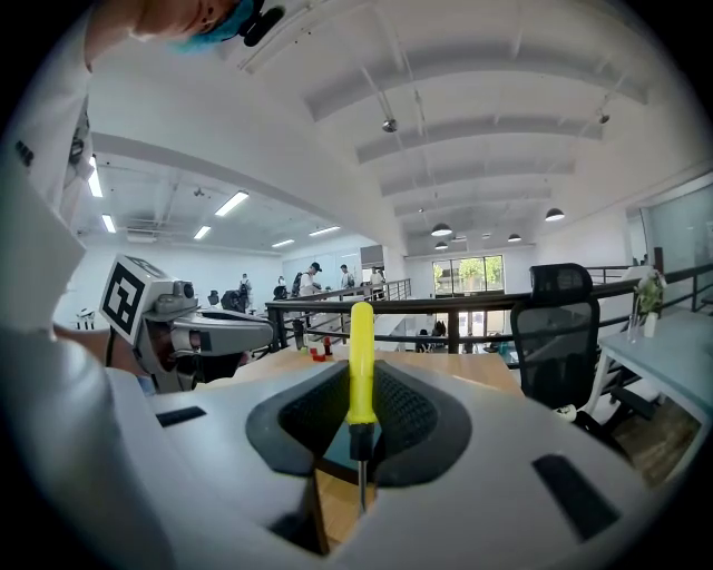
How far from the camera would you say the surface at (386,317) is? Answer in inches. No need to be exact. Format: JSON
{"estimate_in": 175}

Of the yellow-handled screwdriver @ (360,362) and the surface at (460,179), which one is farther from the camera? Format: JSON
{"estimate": "surface at (460,179)"}

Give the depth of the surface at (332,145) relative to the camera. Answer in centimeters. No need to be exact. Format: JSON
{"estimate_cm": 245}

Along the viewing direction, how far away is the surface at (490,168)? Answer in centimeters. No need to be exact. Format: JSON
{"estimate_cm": 311}

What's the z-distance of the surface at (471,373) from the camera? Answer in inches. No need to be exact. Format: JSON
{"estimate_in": 22}

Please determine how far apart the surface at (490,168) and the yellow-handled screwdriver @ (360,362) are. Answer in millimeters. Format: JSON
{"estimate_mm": 5219}

